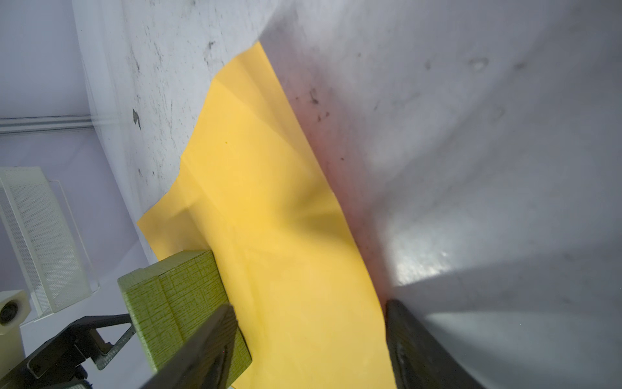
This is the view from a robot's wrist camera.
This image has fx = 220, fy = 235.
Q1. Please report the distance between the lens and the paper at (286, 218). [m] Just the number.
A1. 0.113

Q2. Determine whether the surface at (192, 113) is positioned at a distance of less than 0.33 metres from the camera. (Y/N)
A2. Y

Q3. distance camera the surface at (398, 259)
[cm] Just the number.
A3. 8.7

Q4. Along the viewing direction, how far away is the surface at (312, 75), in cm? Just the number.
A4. 8.9

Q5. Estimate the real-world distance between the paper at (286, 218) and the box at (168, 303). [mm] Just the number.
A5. 176

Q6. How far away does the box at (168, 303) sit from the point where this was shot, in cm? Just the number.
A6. 20.8

